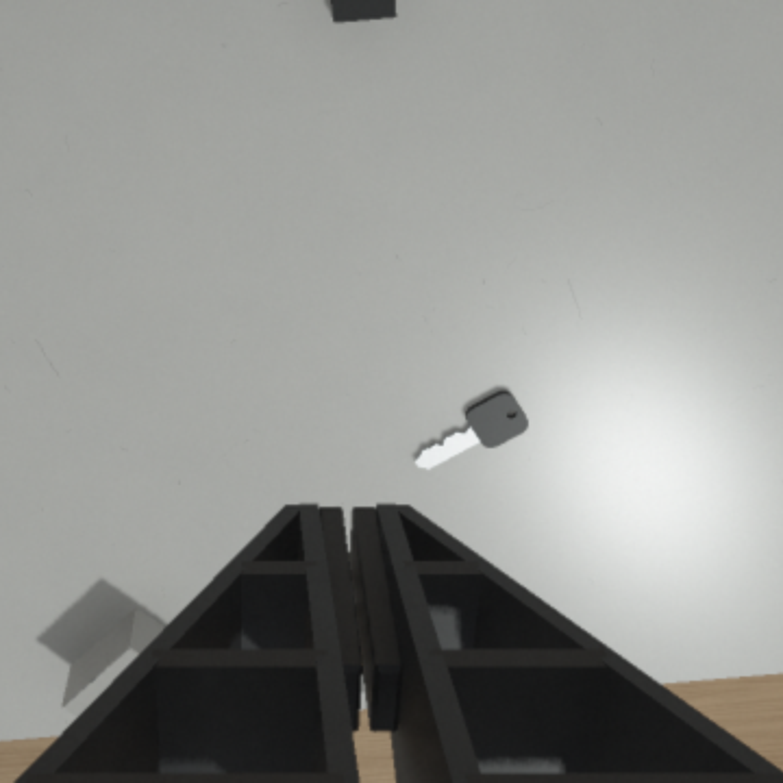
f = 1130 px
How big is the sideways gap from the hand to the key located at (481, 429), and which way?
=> To be in line with the key located at (481, 429), the fingertips should slide 79 millimetres right.
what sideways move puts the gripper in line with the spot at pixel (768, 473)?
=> Laterally, the spot at pixel (768, 473) lies away from the gripper tips by 193 millimetres right.
